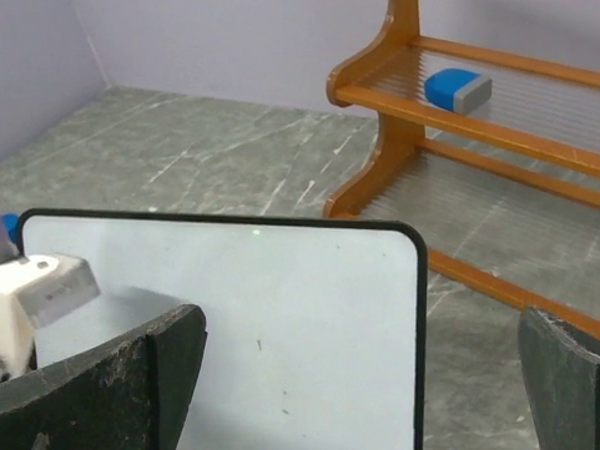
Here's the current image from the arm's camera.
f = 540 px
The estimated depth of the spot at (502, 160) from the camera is 0.641 metres.
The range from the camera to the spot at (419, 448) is 0.327 metres.
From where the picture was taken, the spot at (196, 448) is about 0.390 metres away.
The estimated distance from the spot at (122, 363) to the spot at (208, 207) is 0.603 metres.
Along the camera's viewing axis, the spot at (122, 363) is 0.111 metres out.
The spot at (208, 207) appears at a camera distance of 0.707 metres.
